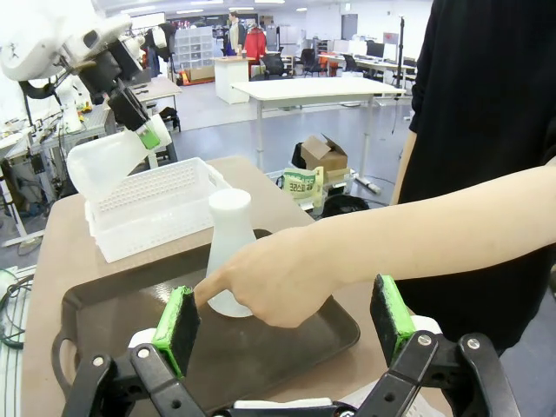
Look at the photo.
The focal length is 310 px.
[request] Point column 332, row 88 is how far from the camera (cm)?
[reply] It's about 200.4 centimeters away.
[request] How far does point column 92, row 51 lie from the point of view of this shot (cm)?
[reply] It's 33.9 centimeters away.
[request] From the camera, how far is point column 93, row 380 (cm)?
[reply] Its depth is about 7.6 centimeters.
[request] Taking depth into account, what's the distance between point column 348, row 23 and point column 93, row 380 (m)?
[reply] roughly 6.848 meters
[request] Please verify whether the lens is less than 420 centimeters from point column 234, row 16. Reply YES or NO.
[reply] NO
